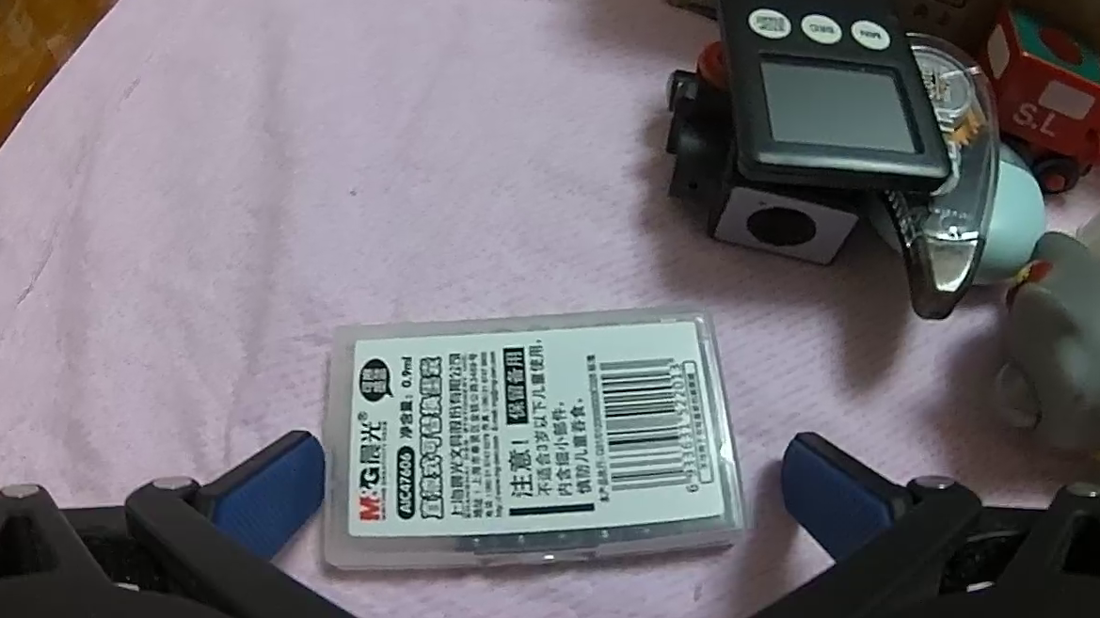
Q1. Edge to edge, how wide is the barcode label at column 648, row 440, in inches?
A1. 0.7 inches

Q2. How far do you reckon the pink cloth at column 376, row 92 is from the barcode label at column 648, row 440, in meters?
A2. 0.133 meters

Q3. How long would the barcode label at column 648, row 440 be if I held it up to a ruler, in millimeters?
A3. 28 millimeters

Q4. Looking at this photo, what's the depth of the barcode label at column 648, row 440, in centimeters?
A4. 14.4 centimeters

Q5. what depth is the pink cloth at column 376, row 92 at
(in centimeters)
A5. 20.7 centimeters

